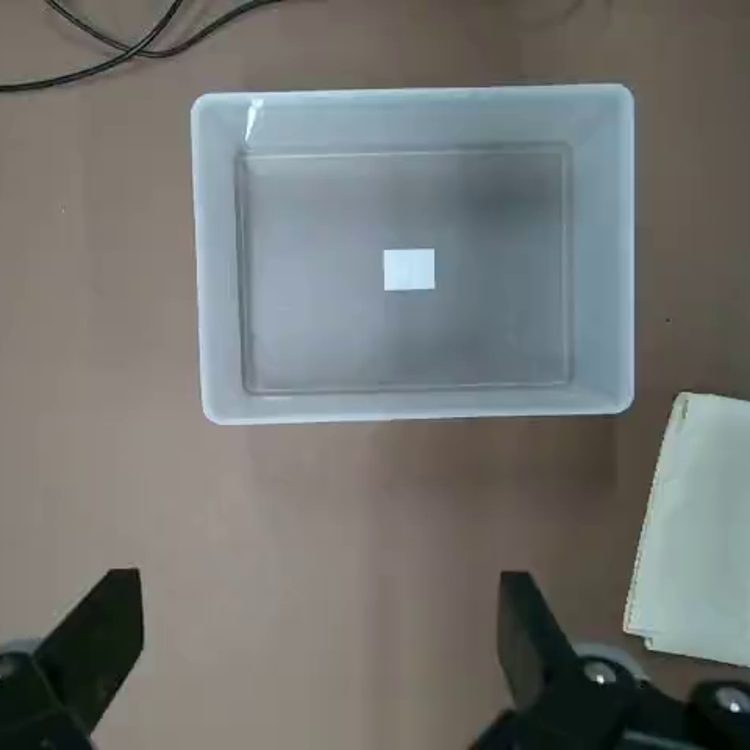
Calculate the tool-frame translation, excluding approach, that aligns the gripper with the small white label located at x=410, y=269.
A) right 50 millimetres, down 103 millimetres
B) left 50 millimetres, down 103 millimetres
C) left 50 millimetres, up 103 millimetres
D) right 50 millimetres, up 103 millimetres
D
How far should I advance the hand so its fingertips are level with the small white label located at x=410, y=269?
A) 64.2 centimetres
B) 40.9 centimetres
B
